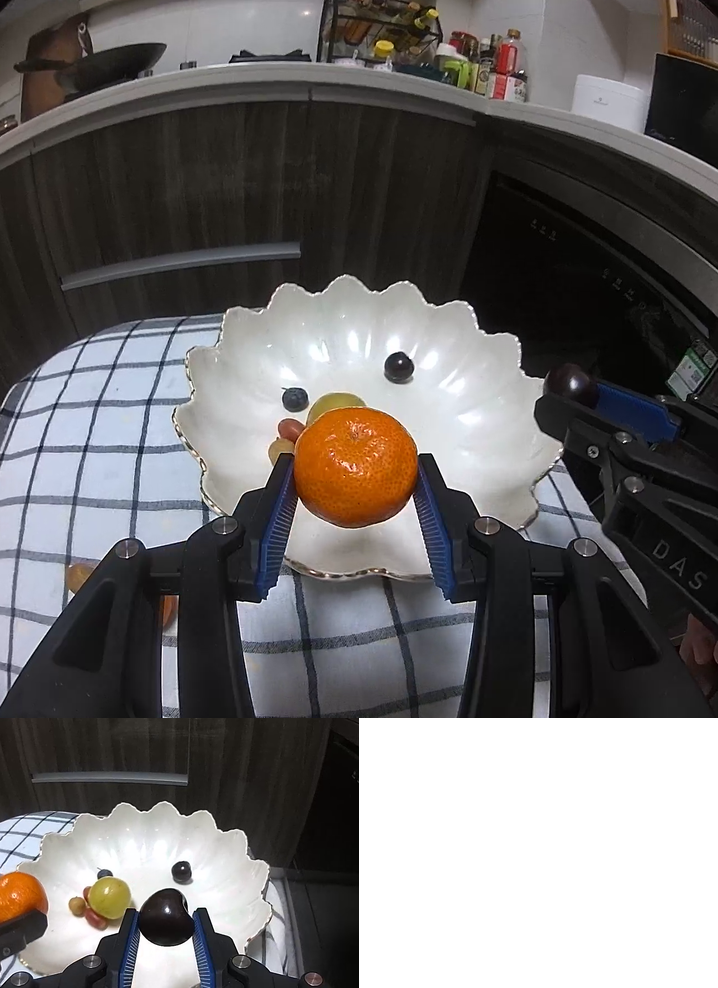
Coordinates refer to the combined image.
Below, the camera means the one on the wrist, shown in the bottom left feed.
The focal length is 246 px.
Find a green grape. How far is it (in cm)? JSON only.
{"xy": [109, 896], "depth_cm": 25.2}
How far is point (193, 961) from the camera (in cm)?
22.7
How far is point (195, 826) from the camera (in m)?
0.337
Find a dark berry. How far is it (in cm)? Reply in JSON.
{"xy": [181, 872], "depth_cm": 31.0}
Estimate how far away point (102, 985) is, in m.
0.070
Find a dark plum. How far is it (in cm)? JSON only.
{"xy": [165, 922], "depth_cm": 10.6}
